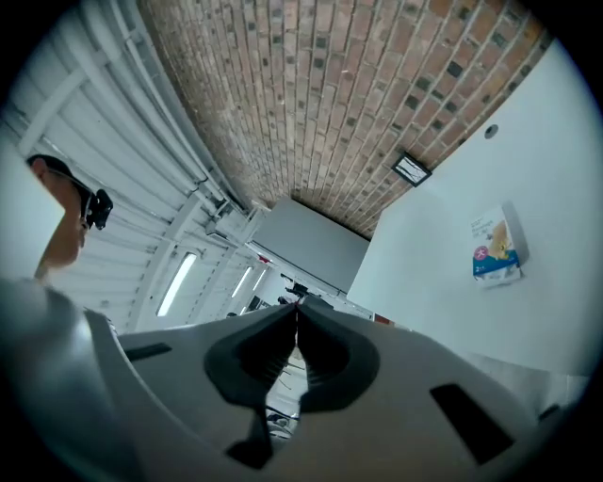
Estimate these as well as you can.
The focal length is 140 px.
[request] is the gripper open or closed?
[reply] closed, tips touching
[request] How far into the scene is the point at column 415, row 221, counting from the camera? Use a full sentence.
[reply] In this image, the depth of the point at column 415, row 221 is roughly 46 cm.
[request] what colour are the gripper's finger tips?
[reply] black
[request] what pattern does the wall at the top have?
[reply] brick pattern
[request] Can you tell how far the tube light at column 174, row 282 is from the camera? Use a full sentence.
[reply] From the lens, the tube light at column 174, row 282 is about 173 cm away.
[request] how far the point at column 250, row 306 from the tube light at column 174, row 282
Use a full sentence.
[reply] The distance separating the point at column 250, row 306 and the tube light at column 174, row 282 is roughly 255 cm.
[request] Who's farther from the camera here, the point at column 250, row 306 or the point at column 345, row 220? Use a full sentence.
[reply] Of the point at column 250, row 306 and the point at column 345, row 220, the more distant from the viewpoint is the point at column 250, row 306.
